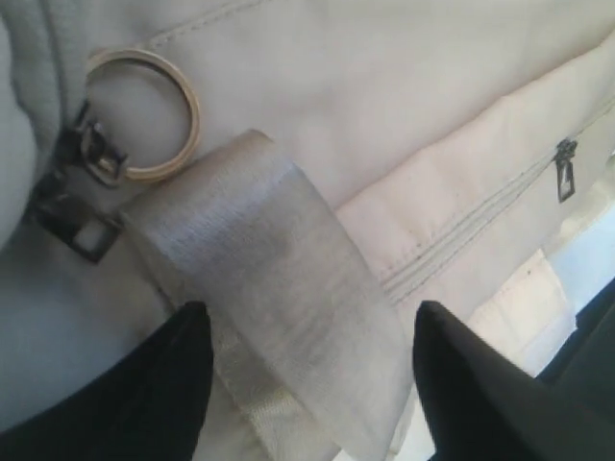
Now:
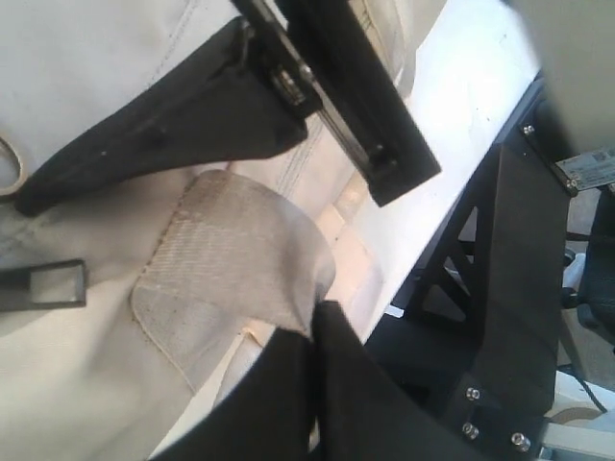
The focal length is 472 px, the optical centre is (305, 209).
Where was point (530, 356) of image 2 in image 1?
out of view
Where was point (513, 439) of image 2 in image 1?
out of view
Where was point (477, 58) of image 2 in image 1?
out of view
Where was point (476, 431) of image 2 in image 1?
out of view
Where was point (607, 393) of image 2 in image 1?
out of view
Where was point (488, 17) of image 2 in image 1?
out of view
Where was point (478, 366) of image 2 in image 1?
out of view
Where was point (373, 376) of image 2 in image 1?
on the gripper
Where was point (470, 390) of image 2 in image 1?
out of view
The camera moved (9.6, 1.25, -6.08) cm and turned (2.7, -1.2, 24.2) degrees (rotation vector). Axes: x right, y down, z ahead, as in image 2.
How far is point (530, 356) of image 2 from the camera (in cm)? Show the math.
Same point in image 1: out of view, so can't triangulate
Estimated depth ~ 50.5 cm
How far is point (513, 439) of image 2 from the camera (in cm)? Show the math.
Same point in image 1: out of view, so can't triangulate
Estimated depth ~ 29.9 cm
